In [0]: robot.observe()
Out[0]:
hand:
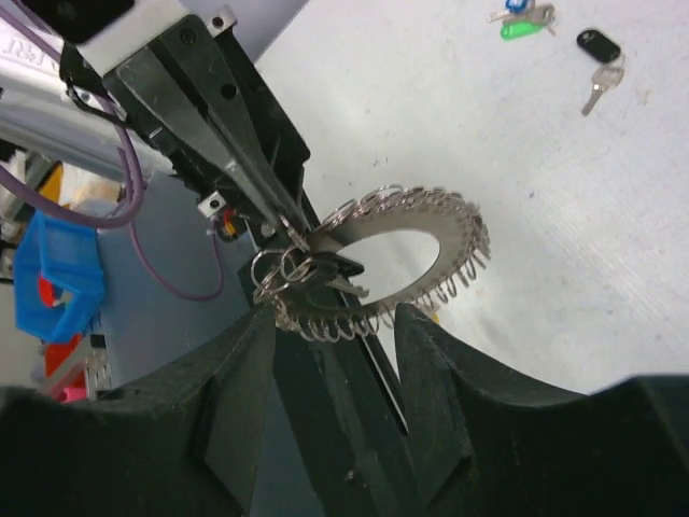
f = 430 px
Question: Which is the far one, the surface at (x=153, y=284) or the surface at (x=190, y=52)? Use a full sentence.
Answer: In terms of distance to the camera, between the surface at (x=153, y=284) and the surface at (x=190, y=52) the larger belongs to the surface at (x=153, y=284).

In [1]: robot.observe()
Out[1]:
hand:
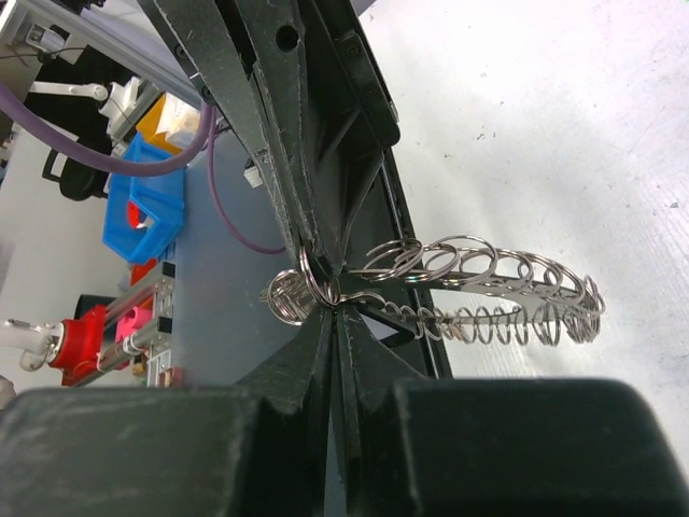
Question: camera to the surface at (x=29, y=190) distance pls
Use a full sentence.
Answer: The camera depth at the surface at (x=29, y=190) is 229.6 cm.

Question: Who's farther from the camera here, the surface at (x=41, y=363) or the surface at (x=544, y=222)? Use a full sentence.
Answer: Ranking the surface at (x=41, y=363) and the surface at (x=544, y=222) by depth, the farther comes out as the surface at (x=41, y=363).

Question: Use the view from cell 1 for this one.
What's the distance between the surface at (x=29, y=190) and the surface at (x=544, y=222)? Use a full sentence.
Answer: The distance from the surface at (x=29, y=190) to the surface at (x=544, y=222) is 271.1 cm.

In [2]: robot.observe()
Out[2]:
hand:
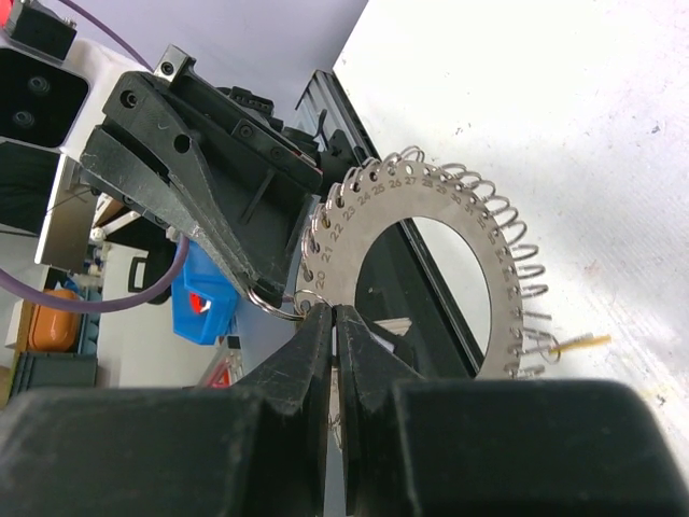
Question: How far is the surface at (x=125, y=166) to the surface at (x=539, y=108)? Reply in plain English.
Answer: Straight-line distance, the surface at (x=125, y=166) to the surface at (x=539, y=108): 36.0 cm.

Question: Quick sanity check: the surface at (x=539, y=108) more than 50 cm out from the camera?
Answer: no

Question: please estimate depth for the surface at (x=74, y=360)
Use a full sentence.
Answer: The camera depth at the surface at (x=74, y=360) is 221.8 cm.

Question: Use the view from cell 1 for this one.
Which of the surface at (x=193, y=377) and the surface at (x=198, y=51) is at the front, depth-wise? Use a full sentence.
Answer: The nearer to the camera, of the surface at (x=193, y=377) and the surface at (x=198, y=51), is the surface at (x=198, y=51).

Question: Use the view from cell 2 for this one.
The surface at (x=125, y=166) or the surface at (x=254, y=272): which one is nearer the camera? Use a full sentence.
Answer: Of the surface at (x=125, y=166) and the surface at (x=254, y=272), nearest the camera position is the surface at (x=254, y=272).

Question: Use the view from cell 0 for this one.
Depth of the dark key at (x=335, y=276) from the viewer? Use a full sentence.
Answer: Measured from the camera, the dark key at (x=335, y=276) is 22.3 cm away.

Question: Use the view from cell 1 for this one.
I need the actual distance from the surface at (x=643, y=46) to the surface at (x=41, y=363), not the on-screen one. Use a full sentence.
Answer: From the surface at (x=643, y=46) to the surface at (x=41, y=363) it is 117.6 cm.

